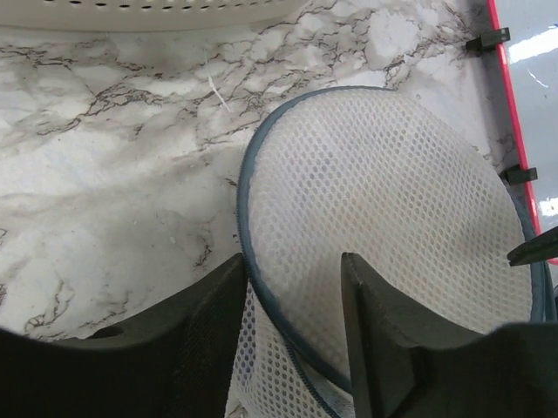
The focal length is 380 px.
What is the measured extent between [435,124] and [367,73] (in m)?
0.132

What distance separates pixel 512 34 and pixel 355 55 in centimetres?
19.0

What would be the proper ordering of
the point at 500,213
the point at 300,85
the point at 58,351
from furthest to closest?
the point at 300,85 > the point at 500,213 > the point at 58,351

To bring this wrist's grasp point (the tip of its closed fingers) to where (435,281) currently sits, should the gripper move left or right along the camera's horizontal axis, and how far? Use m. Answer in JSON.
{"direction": "right", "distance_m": 0.069}

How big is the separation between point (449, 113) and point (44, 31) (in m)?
0.335

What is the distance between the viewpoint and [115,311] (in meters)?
0.214

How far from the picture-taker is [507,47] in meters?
0.368

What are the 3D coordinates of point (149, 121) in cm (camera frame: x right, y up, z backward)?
(-7.5, 5.1, -23.0)

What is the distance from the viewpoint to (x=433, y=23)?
0.365 m

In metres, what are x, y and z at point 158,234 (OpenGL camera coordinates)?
(-0.070, -0.015, -0.228)

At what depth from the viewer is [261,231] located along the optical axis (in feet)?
0.478

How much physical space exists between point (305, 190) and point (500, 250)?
108 millimetres

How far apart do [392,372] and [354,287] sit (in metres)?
0.048

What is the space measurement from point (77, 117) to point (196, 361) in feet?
0.573

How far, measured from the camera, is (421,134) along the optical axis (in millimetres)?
201

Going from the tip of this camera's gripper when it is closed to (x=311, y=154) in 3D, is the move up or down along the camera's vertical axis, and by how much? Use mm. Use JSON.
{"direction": "up", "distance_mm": 45}

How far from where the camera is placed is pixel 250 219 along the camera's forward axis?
0.146 metres

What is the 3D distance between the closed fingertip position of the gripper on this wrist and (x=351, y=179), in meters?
0.055

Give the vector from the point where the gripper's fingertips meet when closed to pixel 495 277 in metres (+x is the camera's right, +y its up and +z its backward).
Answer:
(0.101, -0.013, -0.027)

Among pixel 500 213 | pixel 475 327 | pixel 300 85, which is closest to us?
pixel 475 327

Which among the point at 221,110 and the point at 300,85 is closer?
the point at 221,110

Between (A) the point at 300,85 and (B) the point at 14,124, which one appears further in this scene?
(A) the point at 300,85

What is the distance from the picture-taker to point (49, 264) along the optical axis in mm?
202

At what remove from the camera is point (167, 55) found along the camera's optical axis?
0.779 ft

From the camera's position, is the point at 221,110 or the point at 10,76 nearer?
the point at 10,76

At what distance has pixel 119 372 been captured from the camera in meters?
0.054

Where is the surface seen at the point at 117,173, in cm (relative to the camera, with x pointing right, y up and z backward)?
(-9.0, 2.0, -22.0)
